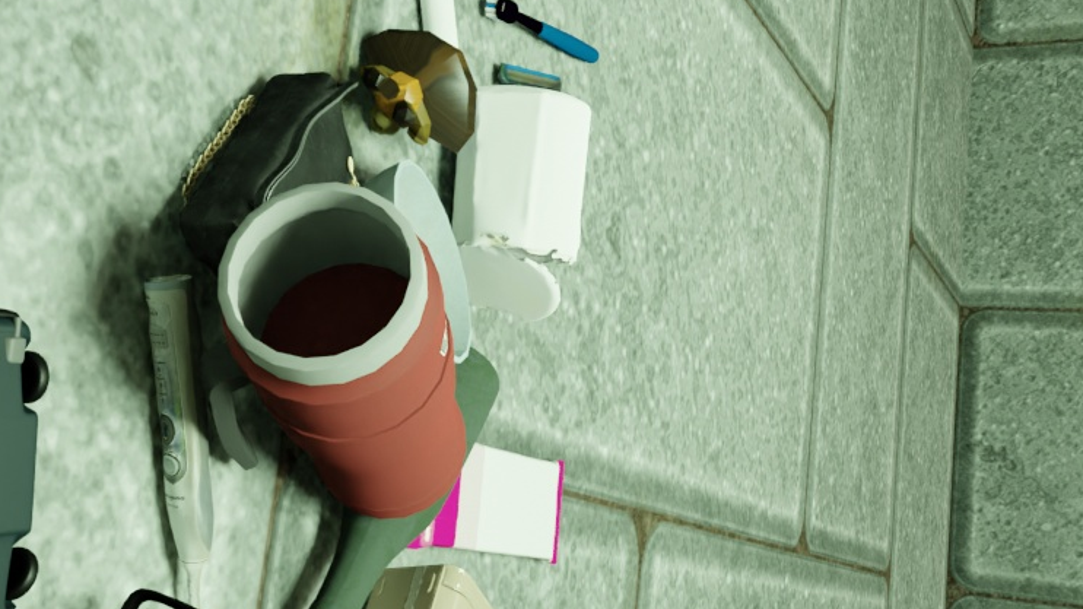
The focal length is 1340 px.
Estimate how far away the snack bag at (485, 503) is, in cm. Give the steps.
Edge pixels: (407, 546), (558, 561)
Physical size across the line of sight ≈ 9.2 cm
Size in the image = √((558 − 407)² + (561 − 546)²) = 152 px
Distance from the camera = focal length × physical size ÷ size in the image = 1340 × 9.2 ÷ 152 = 81.1 cm
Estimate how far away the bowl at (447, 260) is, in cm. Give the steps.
Edge pixels: (373, 175), (468, 355)
Physical size across the line of sight ≈ 10.4 cm
Size in the image = √((468 − 373)² + (355 − 175)²) = 204 px
Distance from the camera = focal length × physical size ÷ size in the image = 1340 × 10.4 ÷ 204 = 68.3 cm
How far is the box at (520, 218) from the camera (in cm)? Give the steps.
Edge pixels: (526, 85), (507, 315)
Physical size across the line of sight ≈ 13.2 cm
Size in the image = √((526 − 507)² + (315 − 85)²) = 231 px
Distance from the camera = focal length × physical size ÷ size in the image = 1340 × 13.2 ÷ 231 = 76.6 cm
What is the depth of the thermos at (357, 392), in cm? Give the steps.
Edge pixels: (253, 210), (446, 494)
Physical size across the line of sight ≈ 14.7 cm
Size in the image = √((446 − 253)² + (494 − 210)²) = 343 px
Distance from the camera = focal length × physical size ÷ size in the image = 1340 × 14.7 ÷ 343 = 57.4 cm
